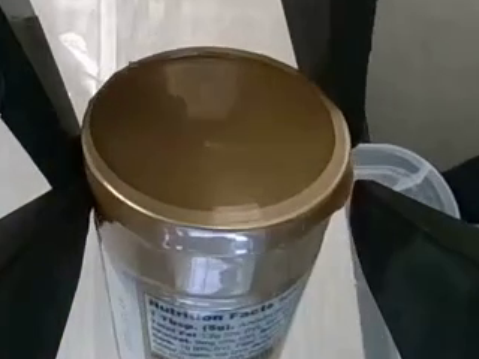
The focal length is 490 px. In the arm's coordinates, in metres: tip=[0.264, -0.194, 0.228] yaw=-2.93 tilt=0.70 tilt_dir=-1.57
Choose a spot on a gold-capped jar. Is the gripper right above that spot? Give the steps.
Gold-capped jar: pixel (214, 168)
Going straight down, the gripper lands at: (224, 204)
Offset right in the picture ≈ -0.004 m
Offset up in the picture ≈ 0.007 m
Picture right, in the arm's axes = (cos(yaw), sin(yaw)) = (cos(-2.93), sin(-2.93)) = (-0.978, -0.210)
Picture up, in the arm's axes = (-sin(yaw), cos(yaw)) = (0.210, -0.978)
Move = offset right * picture right + offset up * picture up = -0.004 * (-0.978, -0.210) + 0.007 * (0.210, -0.978) = (0.005, -0.006) m
Target = tip + move = (0.264, -0.194) + (0.005, -0.006) = (0.269, -0.200) m
Distance to move = sqrt(0.005^2 + (-0.006)^2) = 0.008 m
Lined up (within 0.02 m)? 0.008 < 0.02, so yes
